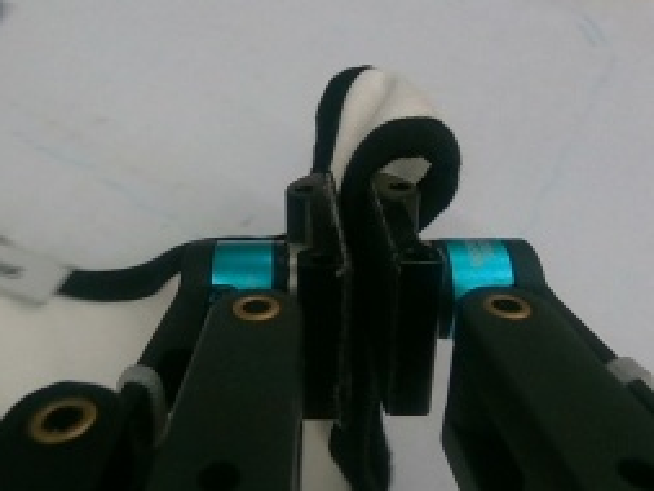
Can you tell how much farther the camera is from the surface at 575,52 than from the surface at 629,476? Say it as you would aloud. Seventeen centimetres.
Which object, the surface at 164,373 or the surface at 29,357, has more distance to the camera? The surface at 29,357.
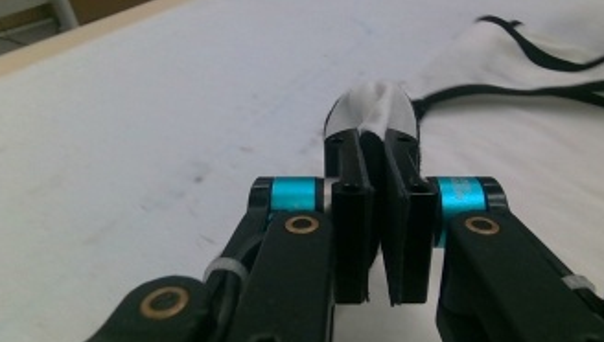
Can you tell how much farther the camera is from the surface at 113,177 than from the surface at 155,309? Say it as you would aloud. Sixteen centimetres.
Which object, the surface at 315,250 or the surface at 87,296, has more distance to the camera? The surface at 87,296.
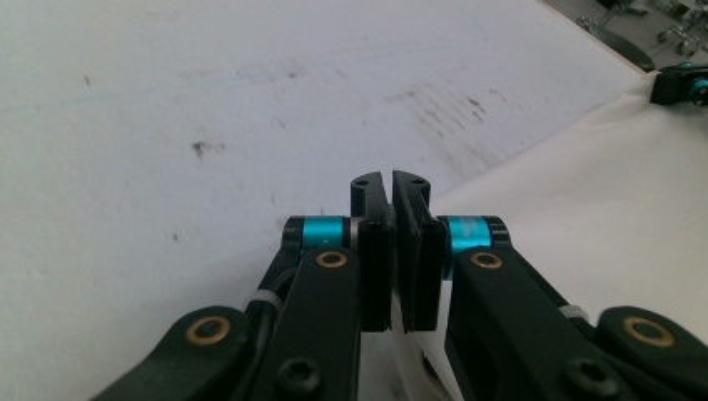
Which object, the surface at 182,209 or the surface at 273,96, has more distance to the camera? The surface at 273,96.
